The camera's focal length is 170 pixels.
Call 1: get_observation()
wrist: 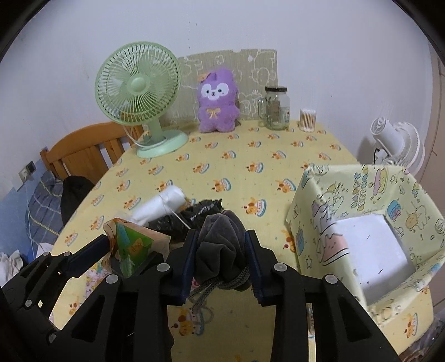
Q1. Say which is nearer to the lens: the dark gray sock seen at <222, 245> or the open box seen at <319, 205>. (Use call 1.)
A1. The dark gray sock

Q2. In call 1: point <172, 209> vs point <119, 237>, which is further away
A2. Point <172, 209>

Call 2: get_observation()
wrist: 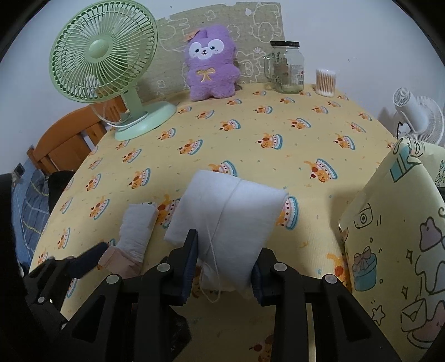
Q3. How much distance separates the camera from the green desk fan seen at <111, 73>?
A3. 0.196 metres

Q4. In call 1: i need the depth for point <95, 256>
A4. 0.108 metres

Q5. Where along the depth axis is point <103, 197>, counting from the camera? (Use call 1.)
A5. 0.334 metres

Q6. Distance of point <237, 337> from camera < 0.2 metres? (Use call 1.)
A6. Yep

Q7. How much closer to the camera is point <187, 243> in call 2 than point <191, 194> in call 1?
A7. 0.206 metres

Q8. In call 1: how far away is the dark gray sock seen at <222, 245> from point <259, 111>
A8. 0.601 metres

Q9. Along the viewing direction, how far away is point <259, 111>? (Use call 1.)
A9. 0.580 metres

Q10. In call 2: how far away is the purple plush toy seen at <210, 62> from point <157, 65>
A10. 0.207 metres

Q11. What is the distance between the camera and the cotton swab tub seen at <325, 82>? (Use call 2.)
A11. 0.307 metres

